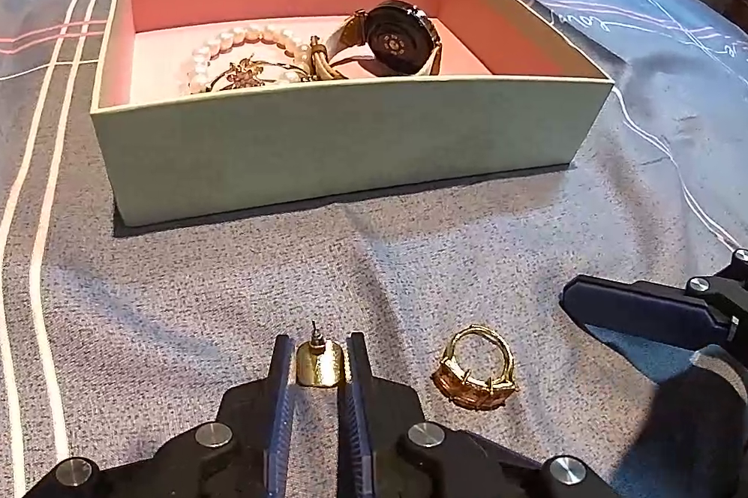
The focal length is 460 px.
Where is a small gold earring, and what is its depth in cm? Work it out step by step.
Position in the image: (322, 364)
Endpoints: (320, 332), (320, 388)
Size in the image = 388 - 332 = 56 px
True size ~ 1.5 cm
Distance = focal length * true size / size in the image = 460 * 1.5 / 56 = 12.3 cm
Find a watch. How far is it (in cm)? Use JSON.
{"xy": [395, 40], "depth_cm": 21.0}
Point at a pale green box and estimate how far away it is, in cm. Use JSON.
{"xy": [346, 145], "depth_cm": 14.7}
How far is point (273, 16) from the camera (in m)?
0.251
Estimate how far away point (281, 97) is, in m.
0.125
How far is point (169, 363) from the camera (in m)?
0.115
